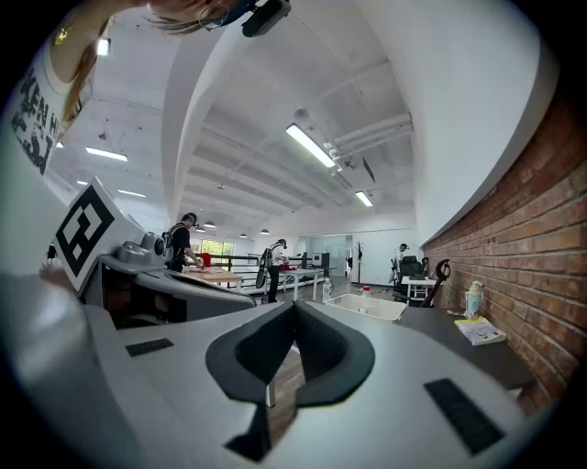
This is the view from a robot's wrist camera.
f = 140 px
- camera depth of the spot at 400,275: 2.79 metres
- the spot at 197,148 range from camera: 2.80 metres
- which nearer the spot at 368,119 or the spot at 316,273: the spot at 368,119
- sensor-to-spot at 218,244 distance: 5.77 metres
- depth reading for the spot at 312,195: 5.68 metres
